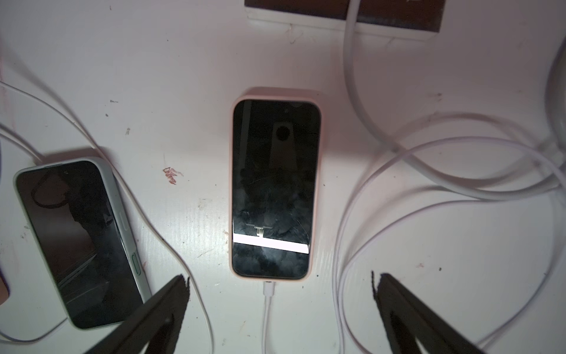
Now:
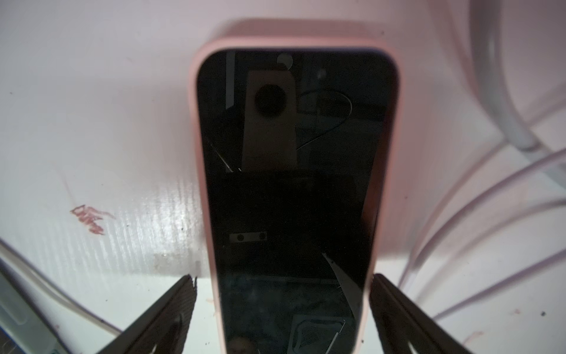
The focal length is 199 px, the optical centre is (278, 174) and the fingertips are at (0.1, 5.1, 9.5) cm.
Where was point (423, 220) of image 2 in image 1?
[348, 192]
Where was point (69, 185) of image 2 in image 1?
[165, 156]
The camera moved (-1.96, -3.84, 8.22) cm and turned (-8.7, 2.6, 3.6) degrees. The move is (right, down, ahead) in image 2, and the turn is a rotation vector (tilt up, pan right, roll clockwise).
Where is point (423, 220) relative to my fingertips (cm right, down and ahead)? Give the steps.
Same point in image 1: (348, 192)
Lens distortion: small
Corrected for the turn = (348, 192) rotated by (8.7, -2.6, -3.6) degrees = (338, 158)
Shift in x = 338 - 423 = -85 px
Pixels from centre = 338 - 278 = 60 px
Depth = (focal length * move right - pixels from centre * move ahead) / shift = (199 * (-1.96) - 60 * 8.22) / (-85) = (-390.04 - 493.2) / (-85) = -883.24 / (-85) = 10.4 cm
Right of the camera = (x - centre x) * depth / focal length = (423 - 278) * 10.4 / 199 = 7.6 cm
Down from the camera = (y - centre y) * depth / focal length = (220 - 174) * 10.4 / 199 = 2.4 cm
Offset = (right, down, depth) - fingertips = (7.6, 2.4, 10.4) - (0.1, 5.1, 9.5) = (7.5, -2.7, 0.9) cm
Would closing now pinch that exact spot? no
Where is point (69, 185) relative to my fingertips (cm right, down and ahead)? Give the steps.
Same point in image 1: (165, 156)
Lens distortion: small
Corrected for the turn = (165, 156) rotated by (8.7, -2.6, -3.6) degrees = (148, 132)
Shift in x = 148 - 69 = 79 px
Pixels from centre = 148 - 278 = -130 px
Depth = (focal length * move right - pixels from centre * move ahead) / shift = (199 * (-1.96) - (-130) * 8.22) / 79 = (-390.04 - (-1068.6)) / 79 = 678.56 / 79 = 8.6 cm
Right of the camera = (x - centre x) * depth / focal length = (69 - 278) * 8.6 / 199 = -9.0 cm
Down from the camera = (y - centre y) * depth / focal length = (185 - 174) * 8.6 / 199 = 0.5 cm
Offset = (right, down, depth) - fingertips = (-9.0, 0.5, 8.6) - (0.1, 5.1, 9.5) = (-9.1, -4.6, -0.9) cm
Would closing now pinch that exact spot? no
